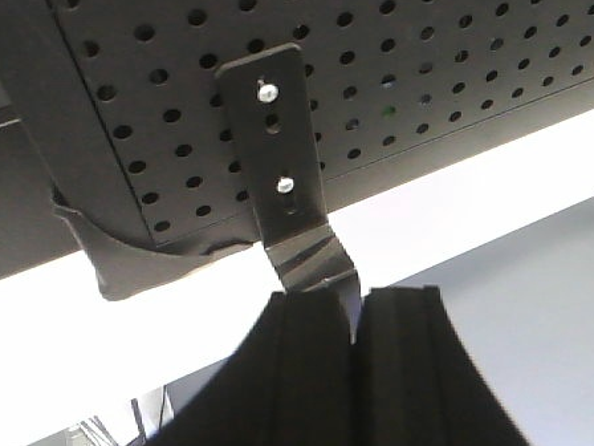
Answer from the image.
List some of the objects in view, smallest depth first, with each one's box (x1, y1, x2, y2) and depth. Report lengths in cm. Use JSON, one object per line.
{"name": "white round object", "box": [257, 84, 278, 104], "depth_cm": 21.8}
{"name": "black metal bracket", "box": [216, 44, 362, 327], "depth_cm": 21.9}
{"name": "white round object", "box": [277, 177, 294, 194], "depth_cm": 25.0}

